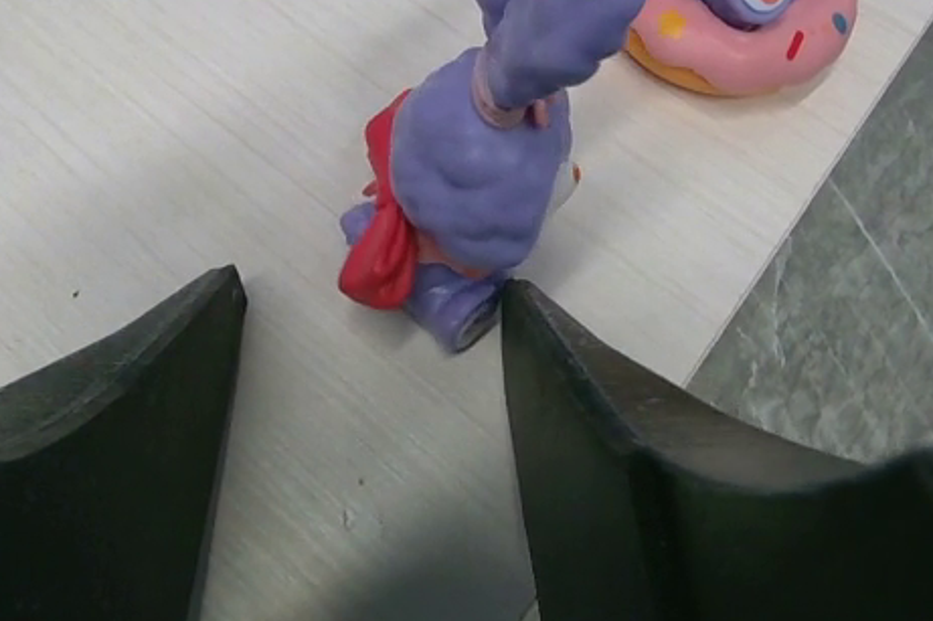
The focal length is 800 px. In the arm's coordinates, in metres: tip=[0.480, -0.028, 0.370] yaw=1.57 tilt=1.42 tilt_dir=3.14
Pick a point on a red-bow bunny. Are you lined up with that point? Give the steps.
Red-bow bunny: pixel (490, 148)
Going straight down, the gripper lands at: (368, 295)
Offset right in the image ≈ 0.018 m
Offset up in the image ≈ 0.003 m
Image right, in the arm's axes = (cos(yaw), sin(yaw)) = (cos(1.57), sin(1.57)) = (0.001, 1.000)
Image up, in the arm's axes = (-sin(yaw), cos(yaw)) = (-1.000, 0.001)
Move = offset right * image right + offset up * image up = 0.018 * (0.001, 1.000) + 0.003 * (-1.000, 0.001) = (-0.003, 0.018) m
Target = tip + move = (0.480, -0.028) + (-0.003, 0.018) = (0.477, -0.010) m
Distance to move = sqrt((-0.003)^2 + 0.018^2) = 0.018 m
Lined up (within 0.02 m)? 0.018 < 0.02, so yes
